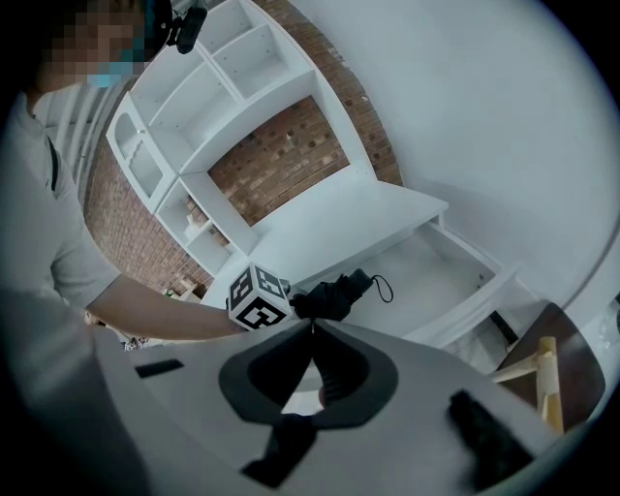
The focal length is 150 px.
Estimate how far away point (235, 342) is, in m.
0.064
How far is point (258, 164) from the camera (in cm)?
76.9
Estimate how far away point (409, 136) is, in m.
0.548
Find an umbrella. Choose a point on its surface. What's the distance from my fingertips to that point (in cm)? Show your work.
Where the fingertips would meet: pixel (302, 315), depth ≈ 10.7 cm
Umbrella: pixel (333, 296), depth ≈ 24.5 cm
Ahead = object depth - fingertip depth = 24.5 - 10.7 = 13.8 cm
Right of the fingertips ≈ 4.5 cm
Down from the fingertips ≈ 3.5 cm
Straight-line distance = sqrt(ahead^2 + right^2 + down^2) = sqrt(13.8^2 + 4.5^2 + 3.5^2) = 14.9 cm
